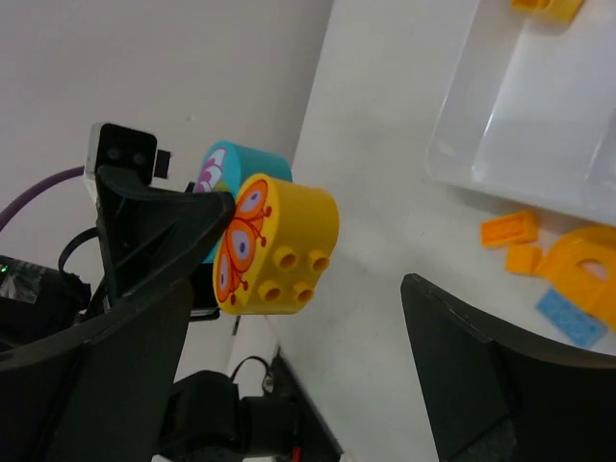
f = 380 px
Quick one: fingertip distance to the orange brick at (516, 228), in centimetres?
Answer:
14.5 centimeters
